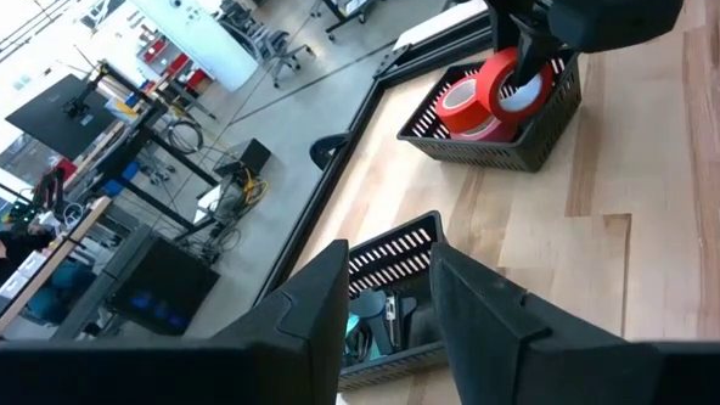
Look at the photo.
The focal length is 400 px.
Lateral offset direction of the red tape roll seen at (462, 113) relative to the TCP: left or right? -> right
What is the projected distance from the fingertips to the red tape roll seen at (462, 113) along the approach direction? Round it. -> 0.28 m
